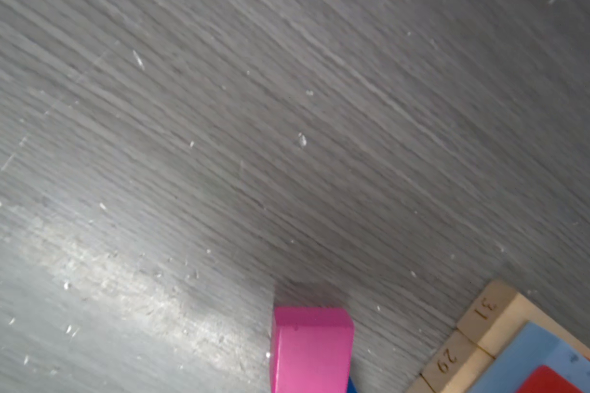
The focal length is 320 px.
> In terms of actual physical length, which is longer, the magenta cube at pixel column 312, row 332 or the tan block at pixel column 460, row 362?
(A) the tan block
(B) the magenta cube
B
> Direction check: does moving the tan block at pixel column 460, row 362 to the magenta cube at pixel column 312, row 332 mean going left or right in the image?
(A) left
(B) right
A
